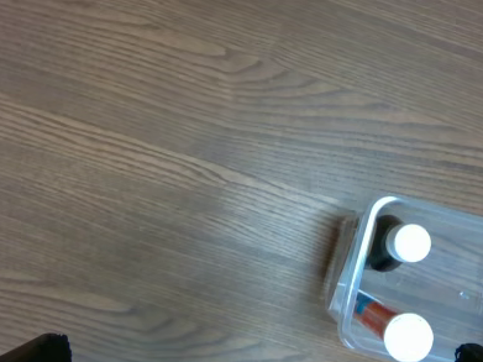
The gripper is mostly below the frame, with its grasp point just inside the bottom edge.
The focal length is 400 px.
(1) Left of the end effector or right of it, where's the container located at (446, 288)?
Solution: right
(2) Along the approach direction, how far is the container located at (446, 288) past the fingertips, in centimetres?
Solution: 28.2
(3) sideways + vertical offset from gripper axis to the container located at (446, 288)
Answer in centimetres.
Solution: right 19.9, down 18.7
